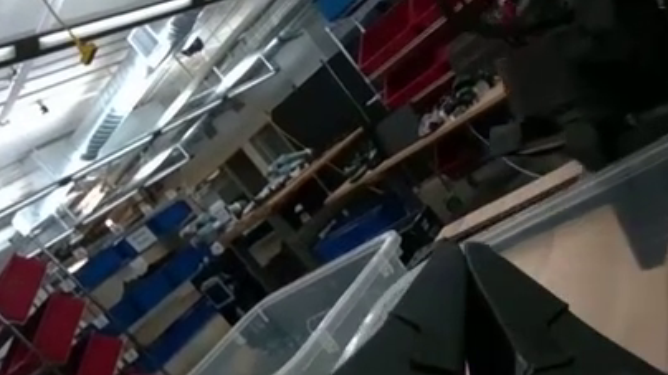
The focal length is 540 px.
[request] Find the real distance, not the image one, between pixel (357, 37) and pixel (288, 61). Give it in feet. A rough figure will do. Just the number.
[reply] 4
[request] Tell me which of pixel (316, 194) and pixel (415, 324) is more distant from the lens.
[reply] pixel (316, 194)
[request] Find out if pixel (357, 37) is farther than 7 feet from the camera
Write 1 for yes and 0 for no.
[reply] 1
